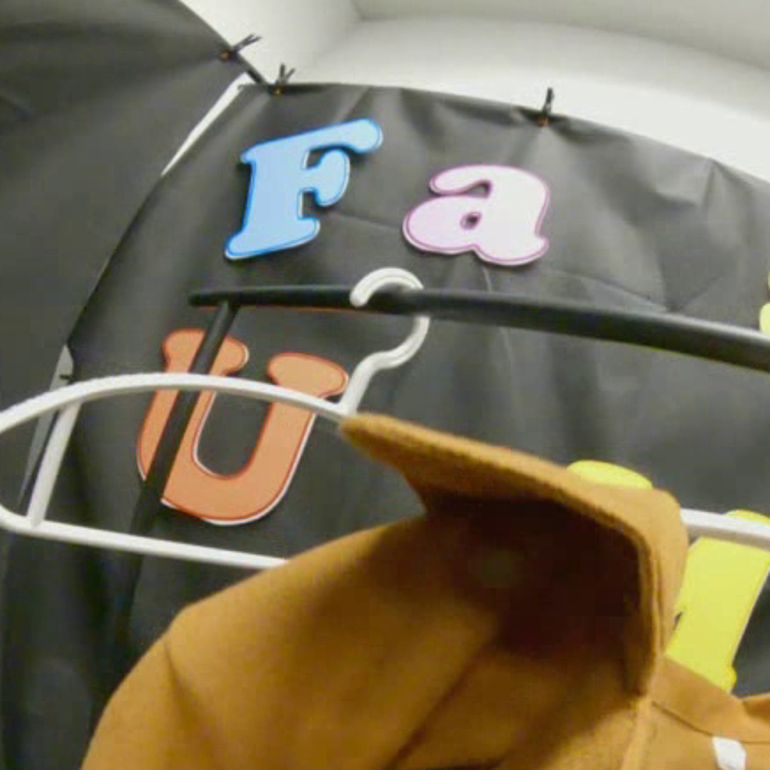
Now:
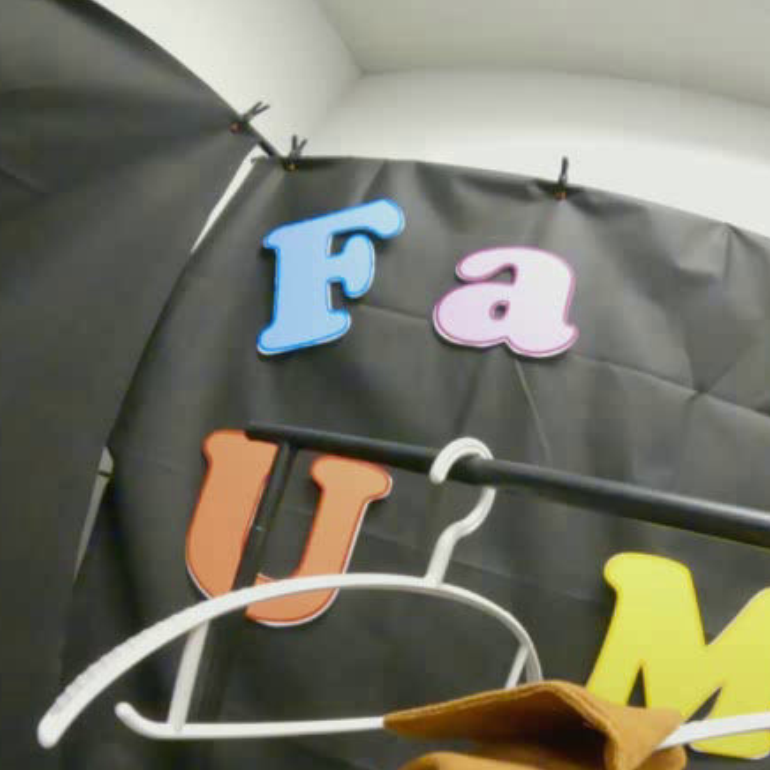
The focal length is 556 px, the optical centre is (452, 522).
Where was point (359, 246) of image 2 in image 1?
[335, 160]
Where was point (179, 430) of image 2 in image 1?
[141, 331]
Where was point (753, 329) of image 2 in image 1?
[730, 255]
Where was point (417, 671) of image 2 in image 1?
hidden
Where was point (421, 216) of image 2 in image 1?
[400, 135]
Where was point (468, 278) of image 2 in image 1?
[442, 191]
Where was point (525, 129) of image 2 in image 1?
[519, 70]
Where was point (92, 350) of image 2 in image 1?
[61, 258]
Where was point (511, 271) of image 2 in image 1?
[485, 186]
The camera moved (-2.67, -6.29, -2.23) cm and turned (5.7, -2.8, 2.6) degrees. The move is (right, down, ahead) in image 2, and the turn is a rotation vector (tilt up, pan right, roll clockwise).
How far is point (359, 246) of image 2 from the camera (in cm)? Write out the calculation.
Match in image 1: (335, 160)
Lens distortion: too large to triangulate
Depth ≈ 72.4 cm
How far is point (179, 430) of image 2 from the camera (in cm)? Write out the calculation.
Match in image 1: (141, 331)
Lens distortion: too large to triangulate
Depth ≈ 72.0 cm
